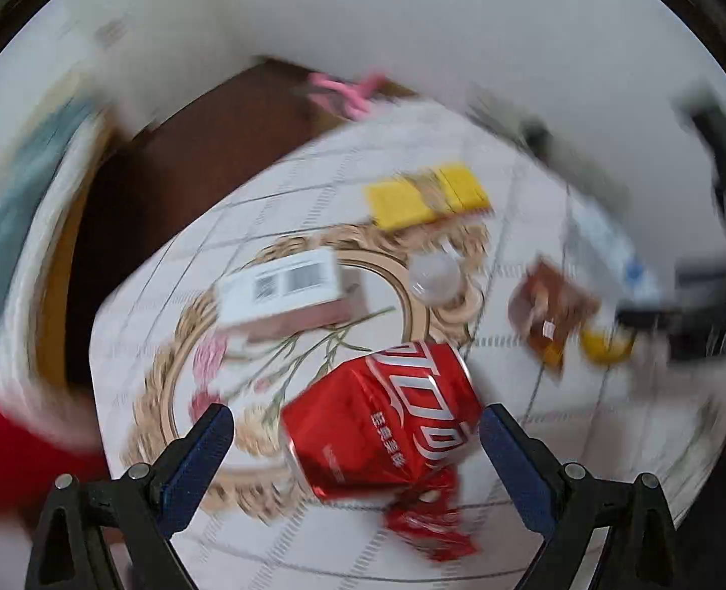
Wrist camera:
Operator: the depth at the red wrapper seen at <428, 524>?
Robot: 0.149 m
Operator: Need the closer of the point at <344, 279> and the crushed red cola can seen at <383, 418> to the camera.
Robot: the crushed red cola can seen at <383, 418>
Operator: How far off is the point at <316, 115> from whoever took this picture?
Robot: 0.854 m
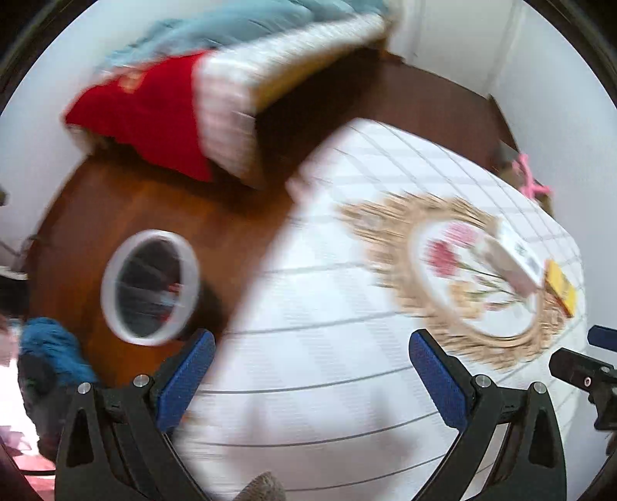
Operator: the depth at the tabletop seen at <309, 385>?
Robot: 0.191 m
Operator: Need the closer of the point at <407, 85> and the bin seen at <150, 288> to the camera.
Robot: the bin seen at <150, 288>
Operator: How far off is the point at <353, 157> from whoever took this picture?
Robot: 0.302 m
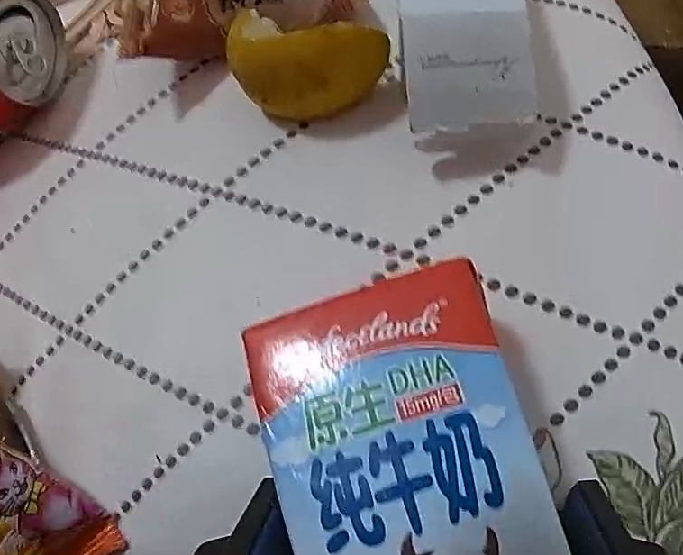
Operator: the depth at the yellow fruit peel seen at <308, 66>?
Robot: 0.150 m
Operator: Need the closer of the point at <324, 43> and the point at <35, 217> to the camera.
Robot: the point at <324, 43>
Operator: How far off is the point at <357, 541> from whoever took this picture?
Robot: 0.089 m
